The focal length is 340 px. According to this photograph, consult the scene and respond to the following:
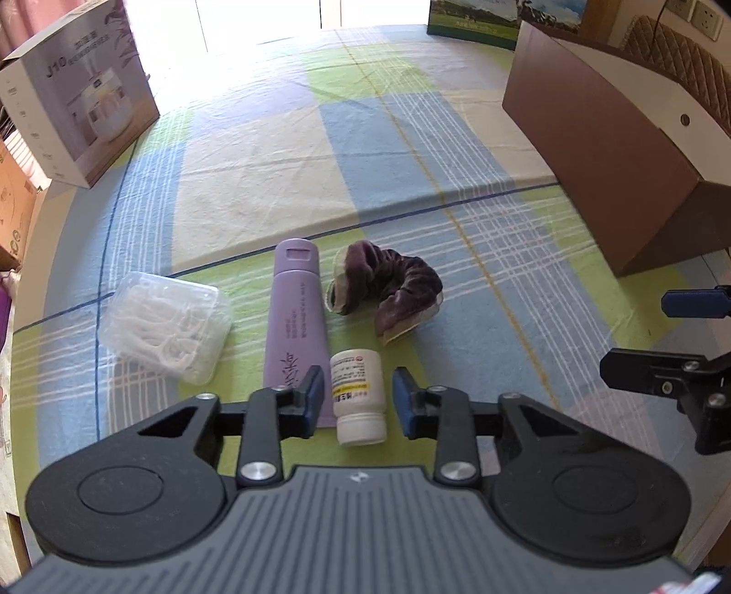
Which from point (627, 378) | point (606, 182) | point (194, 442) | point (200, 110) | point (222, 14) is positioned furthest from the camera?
point (222, 14)

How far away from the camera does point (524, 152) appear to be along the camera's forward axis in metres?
0.300

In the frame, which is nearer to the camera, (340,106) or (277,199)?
(277,199)

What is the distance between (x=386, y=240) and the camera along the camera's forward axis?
0.243 metres

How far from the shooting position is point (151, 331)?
0.181 meters

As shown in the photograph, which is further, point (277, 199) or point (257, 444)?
point (277, 199)

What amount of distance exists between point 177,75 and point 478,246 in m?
0.512

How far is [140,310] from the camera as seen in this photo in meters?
0.187

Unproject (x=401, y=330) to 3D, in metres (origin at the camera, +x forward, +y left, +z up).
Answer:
(0.181, -0.023, -0.021)

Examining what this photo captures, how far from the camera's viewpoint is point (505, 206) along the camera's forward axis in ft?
0.861

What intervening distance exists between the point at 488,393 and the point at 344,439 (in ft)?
0.293

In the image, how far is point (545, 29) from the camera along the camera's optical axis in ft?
0.799

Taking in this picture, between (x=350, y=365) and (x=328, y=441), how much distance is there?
1.83 inches

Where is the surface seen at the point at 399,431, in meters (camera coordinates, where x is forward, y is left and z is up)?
(0.176, -0.022, -0.078)

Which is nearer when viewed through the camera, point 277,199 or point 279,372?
point 279,372

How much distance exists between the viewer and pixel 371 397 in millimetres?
163

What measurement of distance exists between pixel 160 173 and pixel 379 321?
0.875 feet

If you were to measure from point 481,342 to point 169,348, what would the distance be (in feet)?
0.624

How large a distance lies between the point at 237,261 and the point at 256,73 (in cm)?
31.7

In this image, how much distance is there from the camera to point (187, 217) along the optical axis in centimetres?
25.4

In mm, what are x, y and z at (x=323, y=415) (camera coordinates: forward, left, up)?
(172, 19, -66)

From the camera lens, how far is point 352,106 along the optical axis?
33.0cm

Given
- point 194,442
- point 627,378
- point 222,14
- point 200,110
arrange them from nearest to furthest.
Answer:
point 194,442 < point 627,378 < point 200,110 < point 222,14
